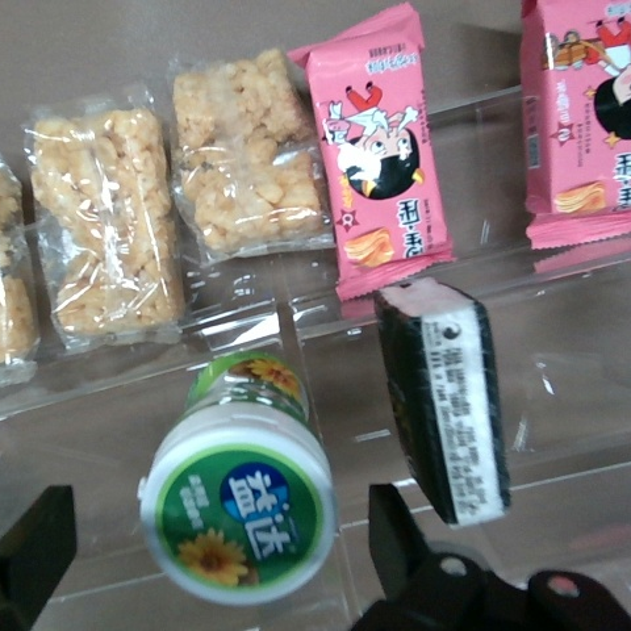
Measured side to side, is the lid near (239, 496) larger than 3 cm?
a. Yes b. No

a

